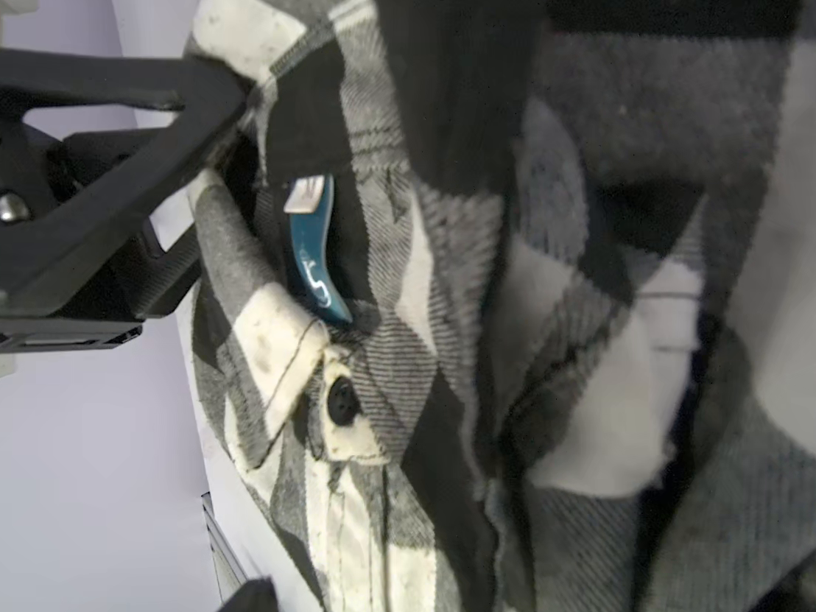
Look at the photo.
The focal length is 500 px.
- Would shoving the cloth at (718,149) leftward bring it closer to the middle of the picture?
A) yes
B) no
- A)
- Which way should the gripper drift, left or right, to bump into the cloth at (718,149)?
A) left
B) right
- B)
